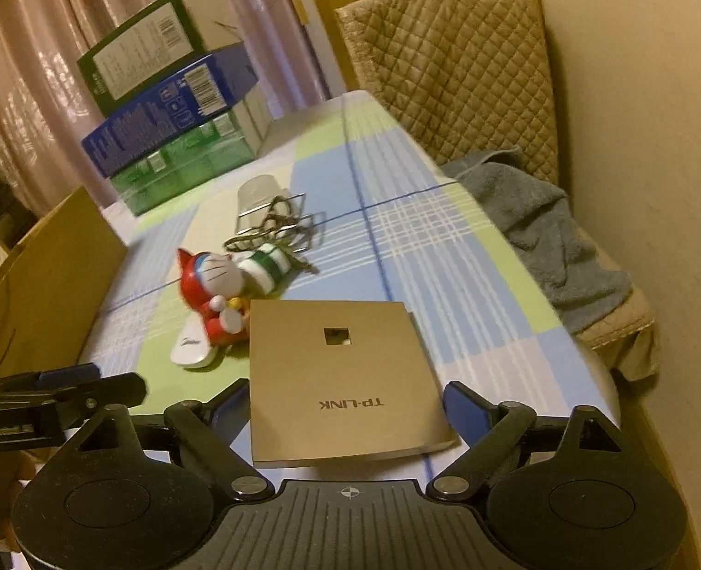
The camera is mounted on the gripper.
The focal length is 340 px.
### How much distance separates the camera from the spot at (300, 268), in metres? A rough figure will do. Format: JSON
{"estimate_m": 0.27}

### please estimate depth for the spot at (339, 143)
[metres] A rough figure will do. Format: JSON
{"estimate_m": 0.44}

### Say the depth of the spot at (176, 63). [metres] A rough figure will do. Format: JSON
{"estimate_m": 0.38}

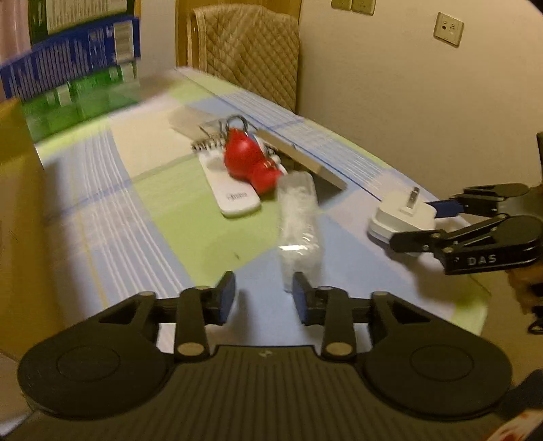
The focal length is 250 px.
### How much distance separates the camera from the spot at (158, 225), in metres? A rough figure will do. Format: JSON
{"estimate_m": 0.23}

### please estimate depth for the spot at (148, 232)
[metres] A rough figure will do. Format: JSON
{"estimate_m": 0.22}

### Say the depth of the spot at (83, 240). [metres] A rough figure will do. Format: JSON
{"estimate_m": 0.21}

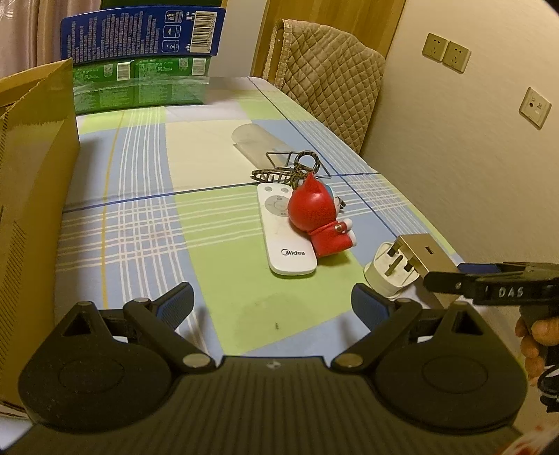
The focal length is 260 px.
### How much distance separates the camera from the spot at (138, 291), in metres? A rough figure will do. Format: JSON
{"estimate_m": 0.17}

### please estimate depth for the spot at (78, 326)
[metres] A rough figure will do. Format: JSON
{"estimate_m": 0.07}

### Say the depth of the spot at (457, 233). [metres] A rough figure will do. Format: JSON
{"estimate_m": 0.69}

